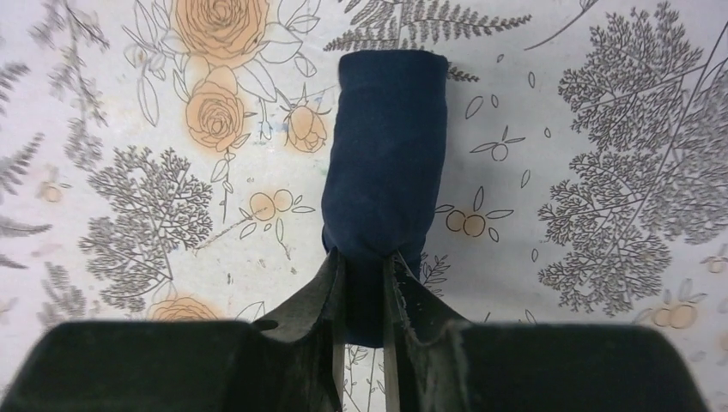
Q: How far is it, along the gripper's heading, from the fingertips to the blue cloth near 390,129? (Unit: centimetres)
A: 1.5 cm more.
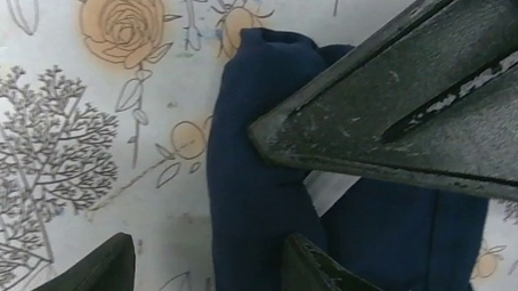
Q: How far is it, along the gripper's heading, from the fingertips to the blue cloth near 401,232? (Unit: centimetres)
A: 1.7 cm more.
